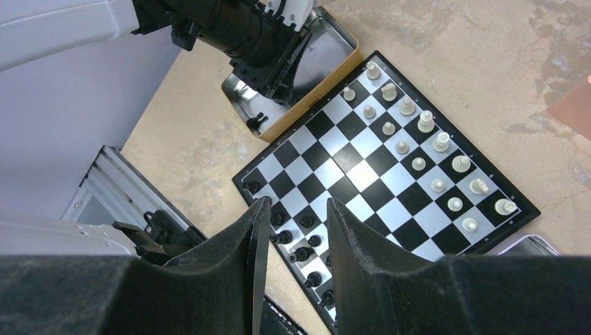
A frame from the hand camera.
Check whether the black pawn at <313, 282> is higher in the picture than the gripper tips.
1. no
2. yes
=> 1
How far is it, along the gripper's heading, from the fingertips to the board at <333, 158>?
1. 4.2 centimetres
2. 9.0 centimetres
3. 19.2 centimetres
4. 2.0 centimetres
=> 3
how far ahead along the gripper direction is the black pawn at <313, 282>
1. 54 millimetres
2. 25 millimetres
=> 1
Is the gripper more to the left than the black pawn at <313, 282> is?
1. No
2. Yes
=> 2
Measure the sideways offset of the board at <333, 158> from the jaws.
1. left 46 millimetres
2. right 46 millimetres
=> 2
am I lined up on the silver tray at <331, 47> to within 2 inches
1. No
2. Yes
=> 1
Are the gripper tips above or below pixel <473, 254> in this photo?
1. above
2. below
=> 1
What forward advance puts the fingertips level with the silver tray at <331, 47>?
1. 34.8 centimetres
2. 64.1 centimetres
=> 1
